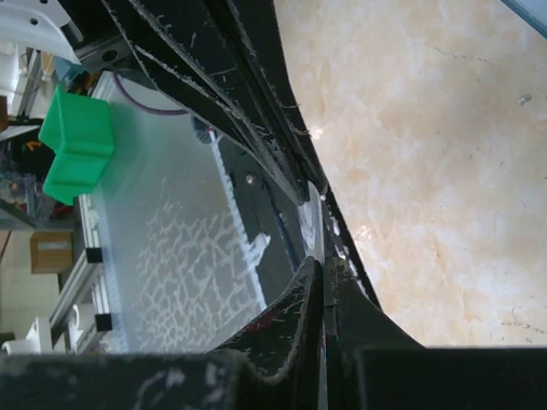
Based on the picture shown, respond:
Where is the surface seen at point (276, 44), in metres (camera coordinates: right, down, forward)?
(0.001, -0.049, 0.142)

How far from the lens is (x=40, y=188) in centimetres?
348.7

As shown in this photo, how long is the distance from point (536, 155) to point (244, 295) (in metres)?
0.31

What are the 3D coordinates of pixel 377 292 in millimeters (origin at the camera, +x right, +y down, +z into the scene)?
(78, 66, 343)

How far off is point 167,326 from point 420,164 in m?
0.42

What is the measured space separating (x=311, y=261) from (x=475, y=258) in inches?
7.10

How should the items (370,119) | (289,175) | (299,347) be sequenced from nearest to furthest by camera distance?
(299,347), (289,175), (370,119)

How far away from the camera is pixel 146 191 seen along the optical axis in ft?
2.28

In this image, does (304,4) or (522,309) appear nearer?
(522,309)

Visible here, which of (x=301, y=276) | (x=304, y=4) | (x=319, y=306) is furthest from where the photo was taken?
(x=304, y=4)

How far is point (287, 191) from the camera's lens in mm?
169

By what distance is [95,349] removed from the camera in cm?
81.3

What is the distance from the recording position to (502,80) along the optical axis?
10.52 inches

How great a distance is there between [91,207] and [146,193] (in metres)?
0.24

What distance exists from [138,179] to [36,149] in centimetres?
294.0

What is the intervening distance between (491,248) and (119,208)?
630 millimetres

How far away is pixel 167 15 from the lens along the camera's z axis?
5.09 inches

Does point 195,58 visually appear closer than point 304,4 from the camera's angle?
Yes

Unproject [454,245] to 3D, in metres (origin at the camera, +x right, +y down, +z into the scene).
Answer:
(0.118, 0.026, 0.290)

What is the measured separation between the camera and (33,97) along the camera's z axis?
136.1cm

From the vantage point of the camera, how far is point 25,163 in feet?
11.06

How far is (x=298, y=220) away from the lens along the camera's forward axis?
0.41m

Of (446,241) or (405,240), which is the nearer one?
(446,241)
